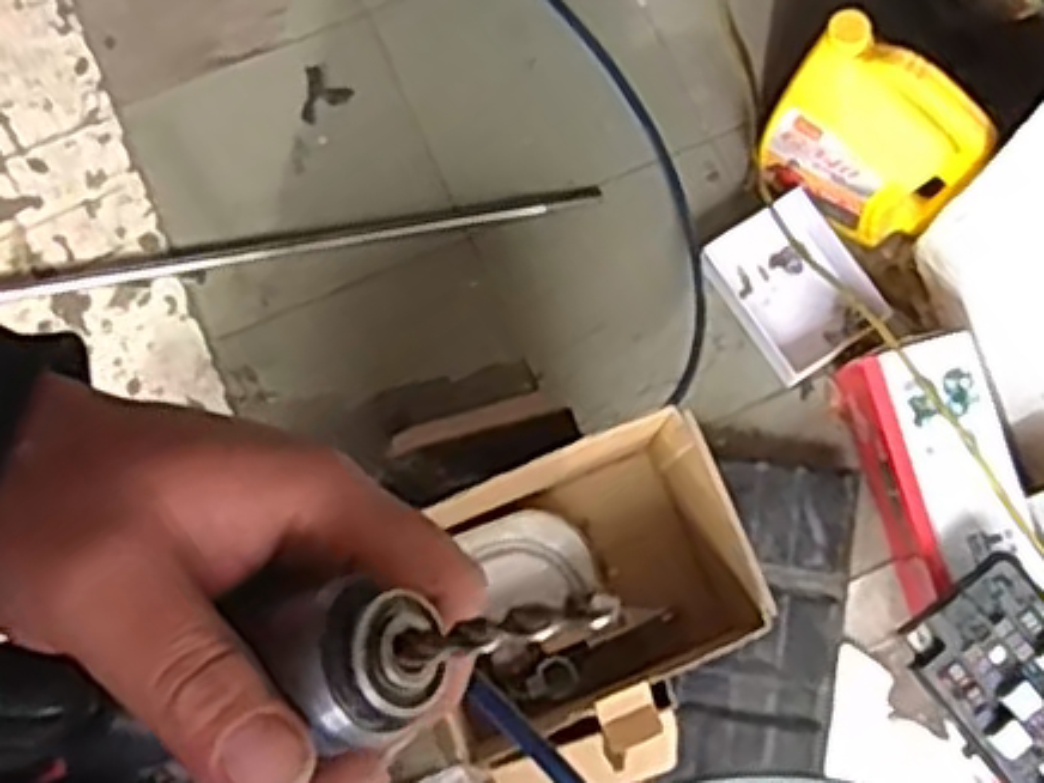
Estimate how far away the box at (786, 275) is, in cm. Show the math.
Endpoints: (745, 218), (843, 355)
Real span: about 18.7 cm
Apparent span = sqrt((843 - 745)^2 + (355 - 218)^2) = 168 px
Focal length: about 1340 px
Depth = focal length * real span / apparent span = 1340 * 18.7 / 168 = 149.2 cm
